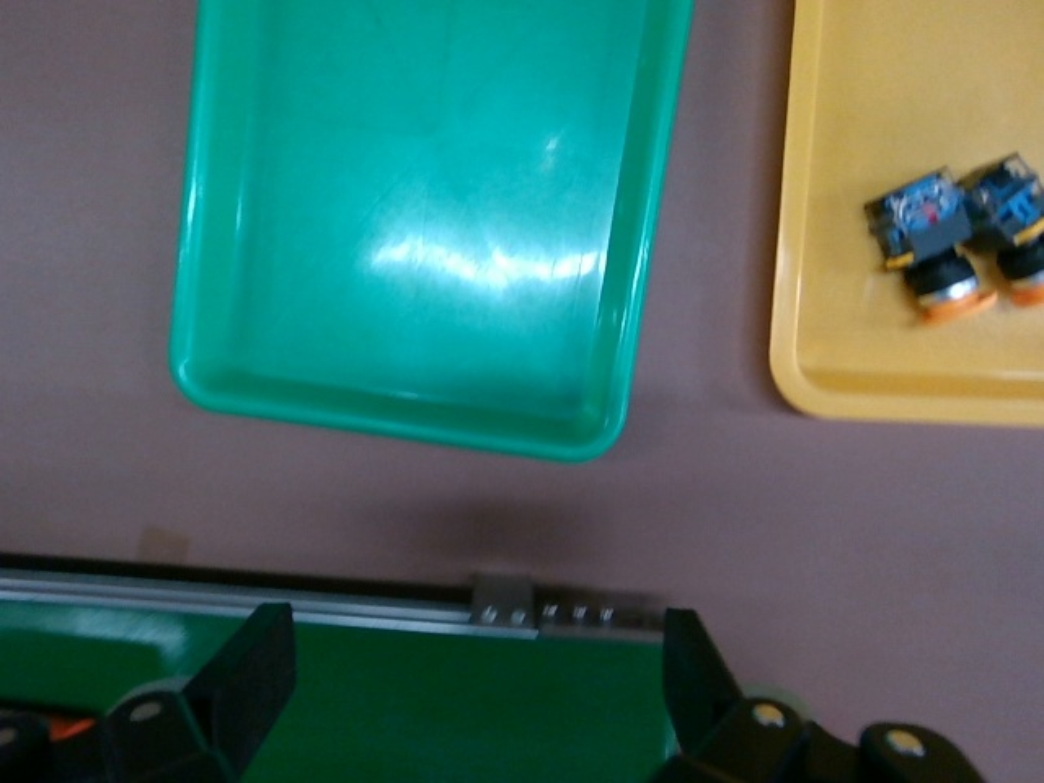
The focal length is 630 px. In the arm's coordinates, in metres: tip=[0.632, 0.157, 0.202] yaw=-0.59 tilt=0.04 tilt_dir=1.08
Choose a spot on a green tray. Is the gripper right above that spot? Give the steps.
Green tray: pixel (426, 178)
Where the gripper would land: (506, 468)
Error right in the picture ≈ -0.041 m
Error up in the picture ≈ 0.167 m
Picture right, in the arm's axes = (cos(yaw), sin(yaw)) = (cos(-0.59), sin(-0.59)) = (0.831, -0.556)
Picture up, in the arm's axes = (-sin(yaw), cos(yaw)) = (0.556, 0.831)
Move = error right × picture right + error up × picture up = -0.041 × (0.831, -0.556) + 0.167 × (0.556, 0.831) = (0.059, 0.162) m
New position = tip + move = (0.632, 0.157) + (0.059, 0.162) = (0.691, 0.319) m
Length of the move = √(0.059² + 0.162²) = 0.172 m
Lined up (within 0.02 m)? 0.172 ≥ 0.02, so no
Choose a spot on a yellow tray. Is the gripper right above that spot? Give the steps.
Yellow tray: pixel (907, 88)
Where the gripper would land: (506, 468)
Error right in the picture ≈ 0.229 m
Error up in the picture ≈ 0.213 m
Picture right, in the arm's axes = (cos(yaw), sin(yaw)) = (cos(-0.59), sin(-0.59)) = (0.831, -0.556)
Picture up, in the arm's axes = (-sin(yaw), cos(yaw)) = (0.556, 0.831)
Move = error right × picture right + error up × picture up = 0.229 × (0.831, -0.556) + 0.213 × (0.556, 0.831) = (0.309, 0.050) m
New position = tip + move = (0.632, 0.157) + (0.309, 0.050) = (0.941, 0.207) m
Length of the move = √(0.309² + 0.050²) = 0.313 m
Lined up (within 0.02 m)? 0.313 ≥ 0.02, so no
